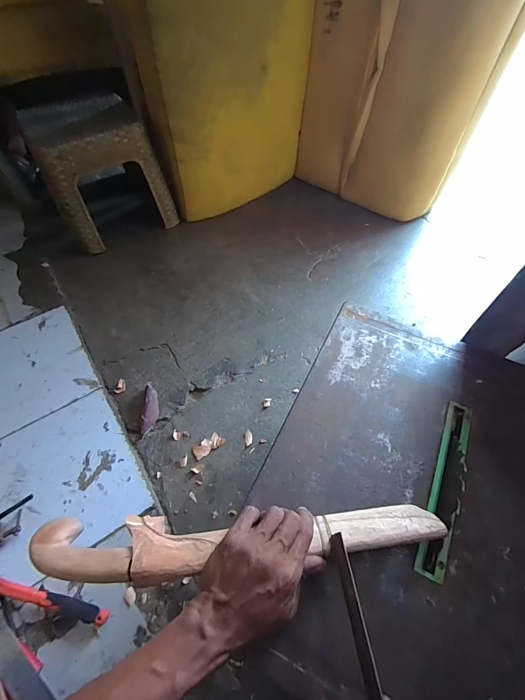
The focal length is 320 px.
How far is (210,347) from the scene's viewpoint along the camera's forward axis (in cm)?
80.4

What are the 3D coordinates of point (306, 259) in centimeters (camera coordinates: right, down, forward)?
(13.4, -27.4, 97.7)

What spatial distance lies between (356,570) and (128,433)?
524 mm

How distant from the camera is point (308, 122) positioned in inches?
40.19

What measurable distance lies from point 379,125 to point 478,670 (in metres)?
1.109

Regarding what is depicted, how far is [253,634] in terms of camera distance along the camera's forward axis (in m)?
0.305

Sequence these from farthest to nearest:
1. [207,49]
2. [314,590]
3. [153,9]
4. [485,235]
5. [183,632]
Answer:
1. [485,235]
2. [207,49]
3. [153,9]
4. [314,590]
5. [183,632]

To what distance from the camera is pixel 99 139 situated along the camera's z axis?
804 millimetres

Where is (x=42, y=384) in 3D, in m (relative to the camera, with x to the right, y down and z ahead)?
(-0.499, 0.077, 0.734)

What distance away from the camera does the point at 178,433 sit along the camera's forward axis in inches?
27.20

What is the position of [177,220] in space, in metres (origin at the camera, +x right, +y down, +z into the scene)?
(-0.278, -0.425, 1.064)

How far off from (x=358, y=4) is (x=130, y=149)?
64.2cm

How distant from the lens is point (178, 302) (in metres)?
0.876

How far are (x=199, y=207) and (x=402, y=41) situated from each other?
0.649 meters

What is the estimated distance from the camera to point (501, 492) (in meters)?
0.404

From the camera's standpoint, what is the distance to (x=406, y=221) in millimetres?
1065

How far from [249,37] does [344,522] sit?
1047 mm

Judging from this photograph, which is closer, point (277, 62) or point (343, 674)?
point (343, 674)

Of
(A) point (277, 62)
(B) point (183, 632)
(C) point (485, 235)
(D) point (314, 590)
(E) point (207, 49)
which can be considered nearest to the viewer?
(B) point (183, 632)

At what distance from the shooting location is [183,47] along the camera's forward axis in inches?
27.56

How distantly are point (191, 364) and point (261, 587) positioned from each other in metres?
0.542

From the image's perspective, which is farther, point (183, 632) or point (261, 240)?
point (261, 240)
